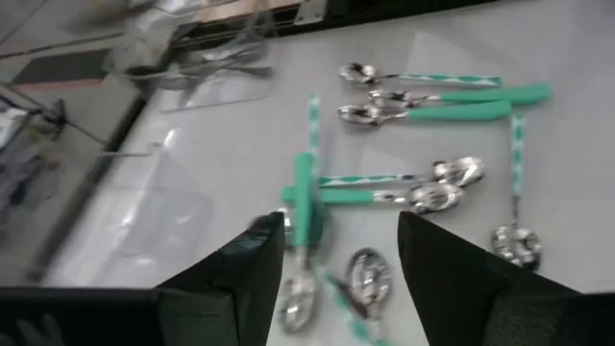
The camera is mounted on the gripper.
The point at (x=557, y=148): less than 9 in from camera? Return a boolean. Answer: false
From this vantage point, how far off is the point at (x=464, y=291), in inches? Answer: The range from the camera to the point at (x=464, y=291) is 2.6 in.
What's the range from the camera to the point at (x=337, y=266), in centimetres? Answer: Measured from the camera, the point at (x=337, y=266) is 31.1 cm away.
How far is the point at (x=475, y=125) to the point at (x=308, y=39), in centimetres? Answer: Between the point at (x=475, y=125) and the point at (x=308, y=39), the distance is 32.0 cm.
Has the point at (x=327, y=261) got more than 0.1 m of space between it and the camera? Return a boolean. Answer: true
